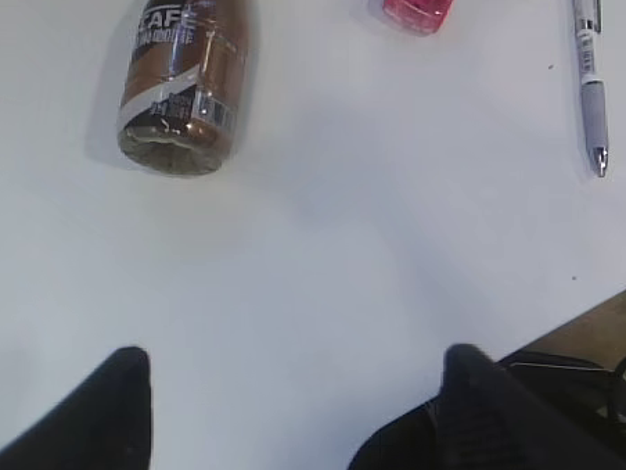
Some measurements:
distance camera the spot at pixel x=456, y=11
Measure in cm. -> 40.9
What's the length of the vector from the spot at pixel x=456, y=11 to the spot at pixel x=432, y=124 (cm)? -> 7.4
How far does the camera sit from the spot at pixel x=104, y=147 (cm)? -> 36.8
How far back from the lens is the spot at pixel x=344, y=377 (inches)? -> 14.0
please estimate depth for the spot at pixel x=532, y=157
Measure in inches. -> 15.5
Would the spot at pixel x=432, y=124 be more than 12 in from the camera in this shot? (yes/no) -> yes
